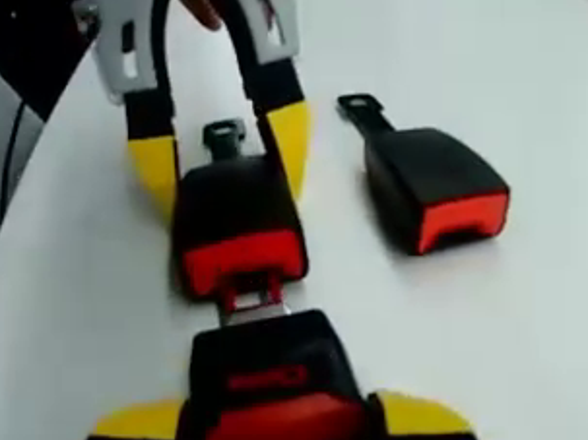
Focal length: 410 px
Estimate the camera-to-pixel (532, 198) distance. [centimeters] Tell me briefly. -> I'd say 19.8cm.
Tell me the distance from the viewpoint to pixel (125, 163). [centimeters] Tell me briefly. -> That's 25.1cm.
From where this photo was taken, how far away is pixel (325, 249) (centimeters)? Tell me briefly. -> It's about 18.2cm away.
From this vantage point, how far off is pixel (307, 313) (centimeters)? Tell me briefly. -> 13.3cm, roughly.
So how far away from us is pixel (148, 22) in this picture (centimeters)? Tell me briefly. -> That's 15.8cm.
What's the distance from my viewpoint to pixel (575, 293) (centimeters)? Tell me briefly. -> Maybe 15.0cm.
